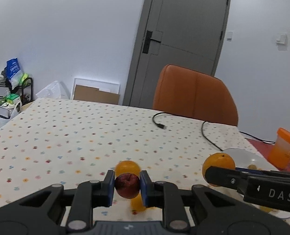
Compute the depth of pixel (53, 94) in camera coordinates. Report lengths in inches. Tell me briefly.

Pixel (53, 94) appears at a camera distance of 55.8 in.

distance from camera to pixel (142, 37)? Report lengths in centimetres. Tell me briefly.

The depth of pixel (142, 37) is 154.5 cm.

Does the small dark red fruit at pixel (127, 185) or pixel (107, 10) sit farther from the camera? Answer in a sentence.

Of the small dark red fruit at pixel (127, 185) and pixel (107, 10), the one farther from the camera is pixel (107, 10).

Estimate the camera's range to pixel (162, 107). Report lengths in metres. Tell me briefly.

Pixel (162, 107) is at a depth of 0.617 m.

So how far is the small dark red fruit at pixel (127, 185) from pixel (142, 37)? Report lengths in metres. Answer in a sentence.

In the real scene, the small dark red fruit at pixel (127, 185) and pixel (142, 37) are separated by 1.645 m, point to point.

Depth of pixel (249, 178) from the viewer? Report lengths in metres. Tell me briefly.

The z-distance from the camera to pixel (249, 178) is 0.108 m.

